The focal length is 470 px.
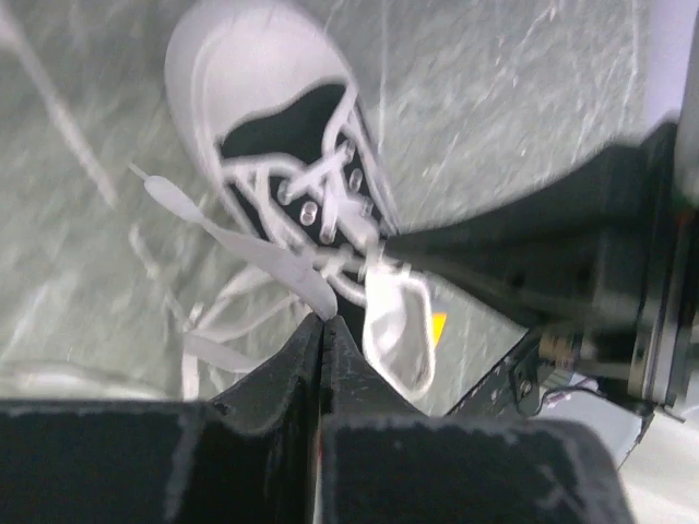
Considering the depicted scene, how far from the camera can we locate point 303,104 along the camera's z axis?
233 mm

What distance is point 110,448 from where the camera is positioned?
3.2cm

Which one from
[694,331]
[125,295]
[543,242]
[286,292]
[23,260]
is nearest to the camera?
[694,331]

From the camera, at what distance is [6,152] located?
0.204 meters

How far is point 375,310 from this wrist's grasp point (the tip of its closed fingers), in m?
0.114

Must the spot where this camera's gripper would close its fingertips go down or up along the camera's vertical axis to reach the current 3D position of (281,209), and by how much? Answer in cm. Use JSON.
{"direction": "up", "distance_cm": 4.5}

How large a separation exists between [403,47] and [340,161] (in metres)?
0.136

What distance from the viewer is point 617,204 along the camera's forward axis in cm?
13.2

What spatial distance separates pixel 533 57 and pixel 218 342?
36.1cm

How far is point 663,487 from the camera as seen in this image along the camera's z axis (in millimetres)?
1120

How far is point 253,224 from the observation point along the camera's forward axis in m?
0.237

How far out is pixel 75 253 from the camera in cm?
23.1

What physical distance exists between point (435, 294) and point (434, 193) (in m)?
0.091

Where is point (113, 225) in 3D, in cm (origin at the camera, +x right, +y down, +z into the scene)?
(-12.1, -1.9, 23.9)

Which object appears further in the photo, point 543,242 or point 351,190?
point 351,190

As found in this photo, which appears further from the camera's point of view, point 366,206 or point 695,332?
point 366,206

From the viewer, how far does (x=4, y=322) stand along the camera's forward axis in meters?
0.219

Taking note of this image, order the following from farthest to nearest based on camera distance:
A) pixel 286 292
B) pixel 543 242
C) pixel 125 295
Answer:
pixel 286 292, pixel 125 295, pixel 543 242

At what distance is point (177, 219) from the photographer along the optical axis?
0.259m

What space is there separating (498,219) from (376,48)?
187 mm

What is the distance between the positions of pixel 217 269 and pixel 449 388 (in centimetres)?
28.8

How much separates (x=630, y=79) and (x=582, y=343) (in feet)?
1.649

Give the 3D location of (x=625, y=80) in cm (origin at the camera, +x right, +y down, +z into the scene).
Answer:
(31.4, -20.8, 53.7)

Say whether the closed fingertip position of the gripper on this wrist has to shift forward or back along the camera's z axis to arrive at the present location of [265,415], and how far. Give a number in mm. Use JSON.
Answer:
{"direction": "back", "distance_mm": 77}

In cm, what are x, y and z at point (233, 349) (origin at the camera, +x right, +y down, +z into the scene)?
(-7.5, 5.7, 30.3)

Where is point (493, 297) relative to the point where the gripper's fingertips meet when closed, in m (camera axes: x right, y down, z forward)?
(0.068, -0.003, 0.052)
